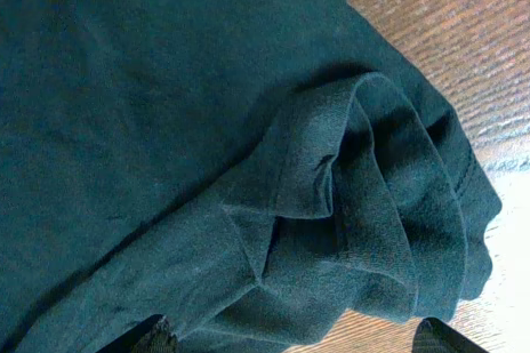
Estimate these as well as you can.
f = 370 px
How much should the claw move across and up or down to aim at the dark garment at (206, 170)? The move is 40 millimetres left and 12 millimetres up.
How far ahead of your fingertips is the dark garment, counting only the way the gripper faces? Close to 89 millimetres.
